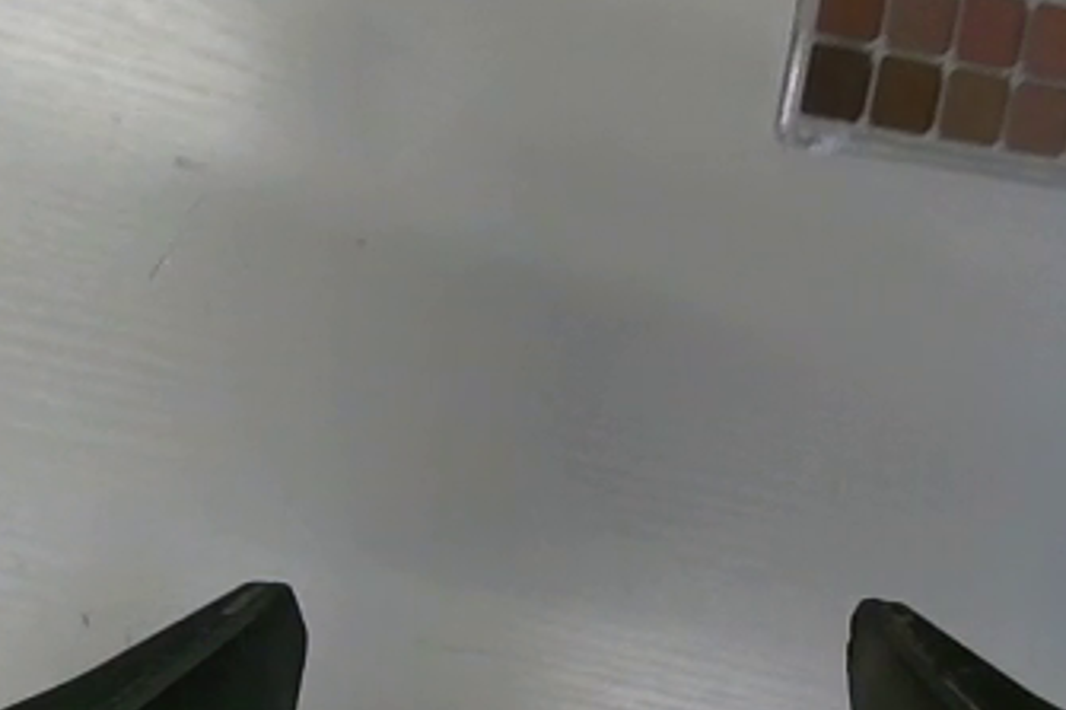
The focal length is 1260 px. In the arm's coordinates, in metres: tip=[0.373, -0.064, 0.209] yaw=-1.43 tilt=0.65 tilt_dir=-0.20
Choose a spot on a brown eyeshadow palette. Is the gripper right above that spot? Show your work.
Brown eyeshadow palette: pixel (959, 68)
Going straight down, the gripper lands at: (414, 346)
Gap right in the picture ≈ 0.149 m
Gap up in the picture ≈ 0.073 m
Picture right, in the arm's axes = (cos(yaw), sin(yaw)) = (cos(-1.43), sin(-1.43)) = (0.140, -0.990)
Picture up, in the arm's axes = (-sin(yaw), cos(yaw)) = (0.990, 0.140)
Move = gap right * picture right + gap up * picture up = 0.149 * (0.140, -0.990) + 0.073 * (0.990, 0.140) = (0.093, -0.137) m
New position = tip + move = (0.373, -0.064) + (0.093, -0.137) = (0.466, -0.201) m
Distance to move = sqrt(0.093^2 + (-0.137)^2) = 0.166 m
Lined up (within 0.02 m)? 0.166 >= 0.02, so no
